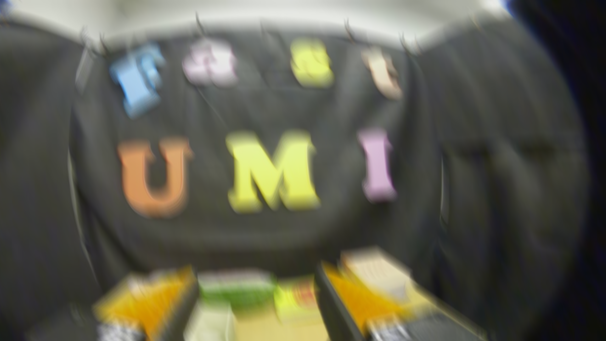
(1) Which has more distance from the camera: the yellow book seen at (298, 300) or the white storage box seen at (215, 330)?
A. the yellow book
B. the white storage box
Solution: A
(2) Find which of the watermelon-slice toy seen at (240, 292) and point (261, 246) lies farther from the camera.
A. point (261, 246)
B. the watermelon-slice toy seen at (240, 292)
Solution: A
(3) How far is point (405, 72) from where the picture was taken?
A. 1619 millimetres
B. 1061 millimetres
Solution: B
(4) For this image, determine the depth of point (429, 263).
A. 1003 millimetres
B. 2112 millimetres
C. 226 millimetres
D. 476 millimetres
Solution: A
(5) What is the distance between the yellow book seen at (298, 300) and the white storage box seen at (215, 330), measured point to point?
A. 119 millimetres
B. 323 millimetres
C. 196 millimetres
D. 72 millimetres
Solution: B
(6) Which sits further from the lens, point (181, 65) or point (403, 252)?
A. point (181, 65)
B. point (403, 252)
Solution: B
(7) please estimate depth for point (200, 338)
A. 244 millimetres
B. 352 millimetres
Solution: B
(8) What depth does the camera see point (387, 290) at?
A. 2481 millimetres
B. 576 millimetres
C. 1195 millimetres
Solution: B
